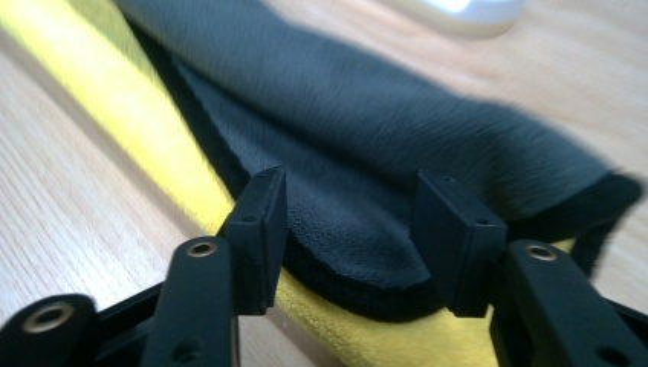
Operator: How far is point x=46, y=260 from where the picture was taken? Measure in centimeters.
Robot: 12.2 cm
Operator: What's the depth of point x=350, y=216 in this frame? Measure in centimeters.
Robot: 12.1 cm
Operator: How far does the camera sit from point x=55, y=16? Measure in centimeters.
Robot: 17.6 cm
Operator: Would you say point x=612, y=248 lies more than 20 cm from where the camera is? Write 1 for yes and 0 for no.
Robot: 0
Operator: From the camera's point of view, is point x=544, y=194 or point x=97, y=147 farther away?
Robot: point x=97, y=147
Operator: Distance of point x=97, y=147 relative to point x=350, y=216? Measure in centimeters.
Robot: 11.7 cm
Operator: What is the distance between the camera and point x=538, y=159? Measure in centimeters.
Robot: 11.0 cm
